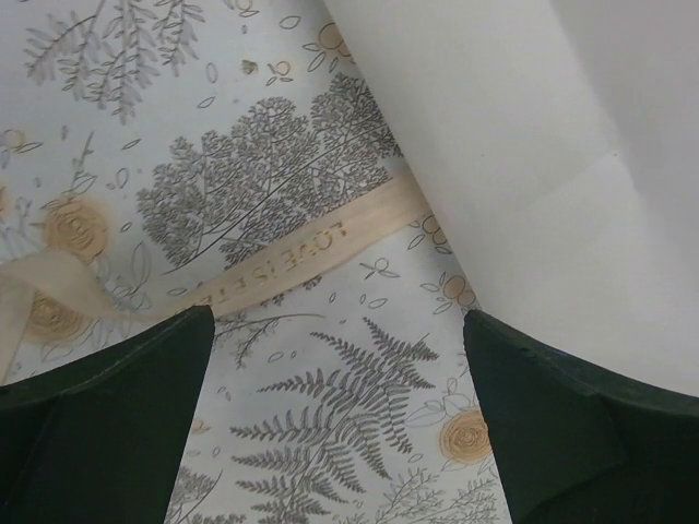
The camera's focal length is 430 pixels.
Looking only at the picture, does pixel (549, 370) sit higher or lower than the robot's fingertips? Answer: Lower.
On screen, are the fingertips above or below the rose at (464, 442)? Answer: Above.
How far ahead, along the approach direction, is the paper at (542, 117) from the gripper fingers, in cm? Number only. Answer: 3.9
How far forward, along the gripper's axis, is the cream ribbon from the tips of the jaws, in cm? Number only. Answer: 5.9
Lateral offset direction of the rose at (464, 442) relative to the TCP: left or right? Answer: right
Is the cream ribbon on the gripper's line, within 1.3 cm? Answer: No.
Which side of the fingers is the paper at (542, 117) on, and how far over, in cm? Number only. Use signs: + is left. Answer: -6.4
